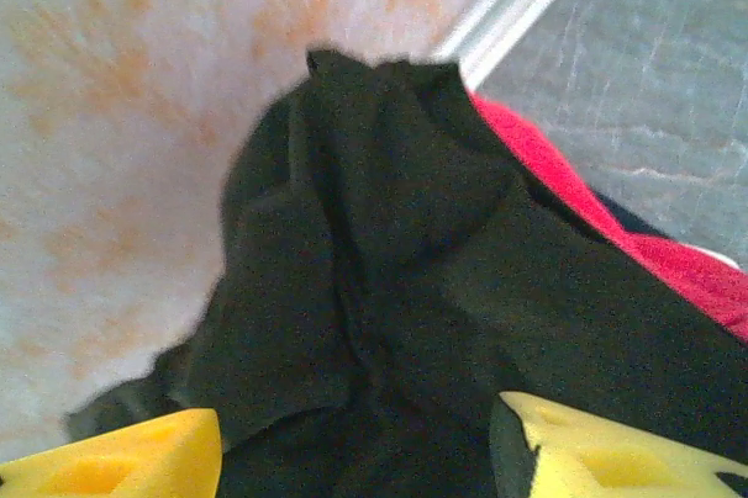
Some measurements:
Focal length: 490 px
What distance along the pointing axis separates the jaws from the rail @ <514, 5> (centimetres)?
Still 24.7 cm.
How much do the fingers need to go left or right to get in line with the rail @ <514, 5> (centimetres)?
My estimate is 9.3 cm right.
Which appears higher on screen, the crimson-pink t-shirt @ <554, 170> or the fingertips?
The crimson-pink t-shirt @ <554, 170> is higher in the shot.
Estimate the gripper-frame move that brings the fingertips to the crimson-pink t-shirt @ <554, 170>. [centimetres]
Go 6.9 cm right, 2.1 cm up and 9.2 cm forward.
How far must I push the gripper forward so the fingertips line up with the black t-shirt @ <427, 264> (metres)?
Something like 0.063 m.
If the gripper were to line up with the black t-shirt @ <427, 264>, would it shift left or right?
Confirmed: right.
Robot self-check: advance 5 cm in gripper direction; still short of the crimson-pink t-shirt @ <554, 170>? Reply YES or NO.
YES
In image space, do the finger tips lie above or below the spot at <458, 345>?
In the picture, the finger tips are below the spot at <458, 345>.
